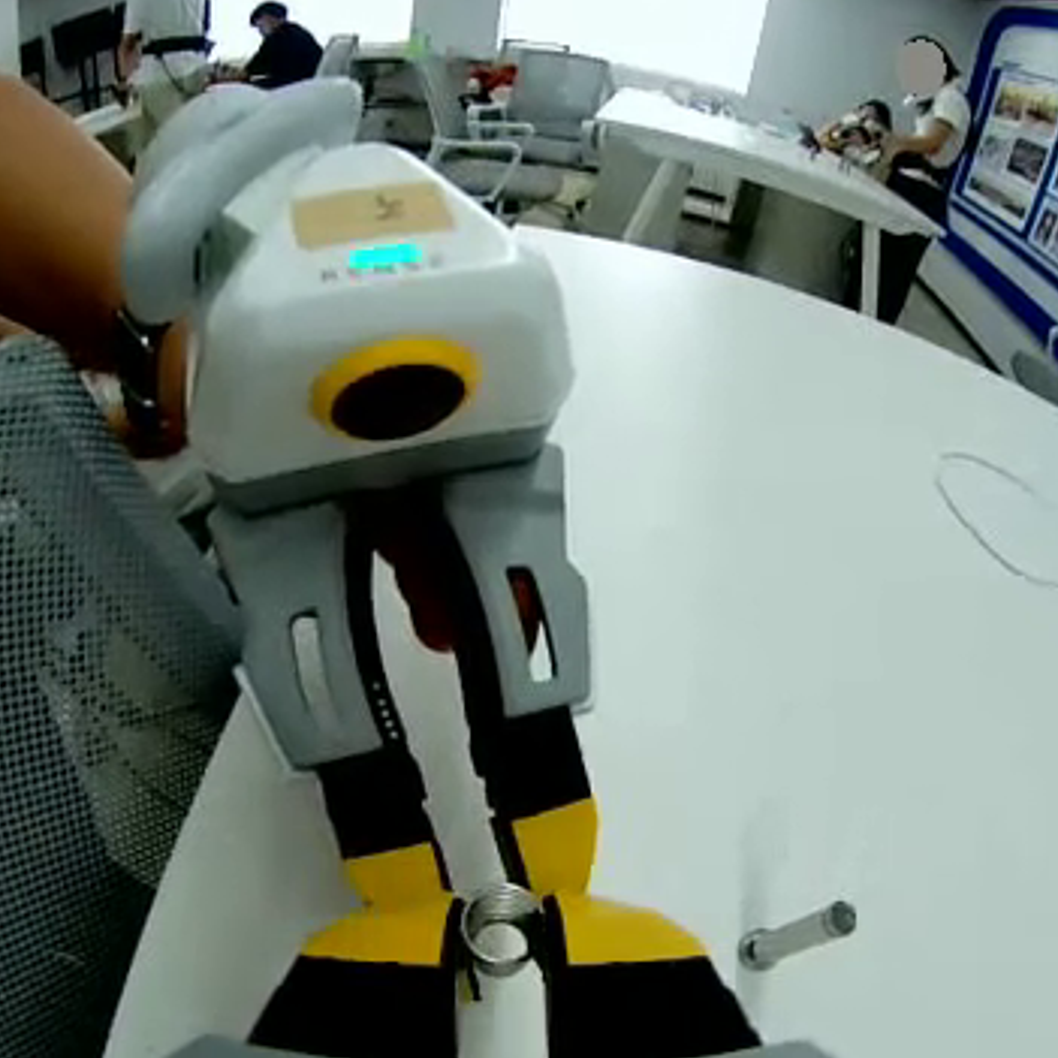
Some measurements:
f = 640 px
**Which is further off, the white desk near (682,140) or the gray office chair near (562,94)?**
The more distant is the gray office chair.

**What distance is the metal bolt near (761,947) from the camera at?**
7.4in or so.

